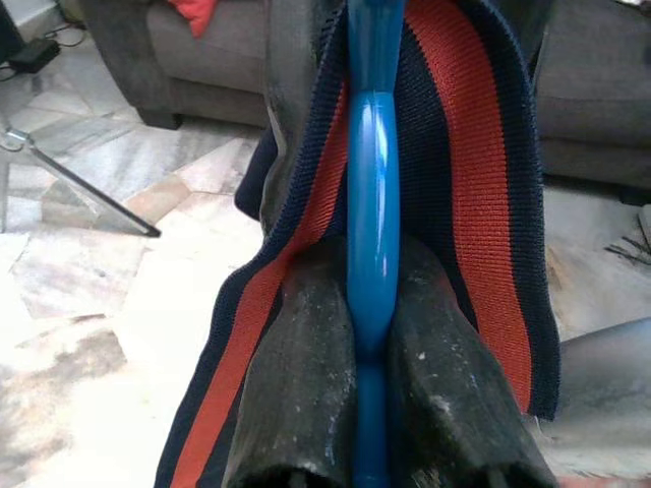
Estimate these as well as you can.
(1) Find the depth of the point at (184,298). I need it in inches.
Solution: 37.2 in
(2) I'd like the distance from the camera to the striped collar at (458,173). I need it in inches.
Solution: 3.5 in
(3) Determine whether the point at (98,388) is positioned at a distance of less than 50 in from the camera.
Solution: yes
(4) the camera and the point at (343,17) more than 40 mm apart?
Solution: yes
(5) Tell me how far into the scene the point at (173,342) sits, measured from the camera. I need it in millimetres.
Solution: 879 mm
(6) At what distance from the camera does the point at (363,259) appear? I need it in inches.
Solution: 2.8 in
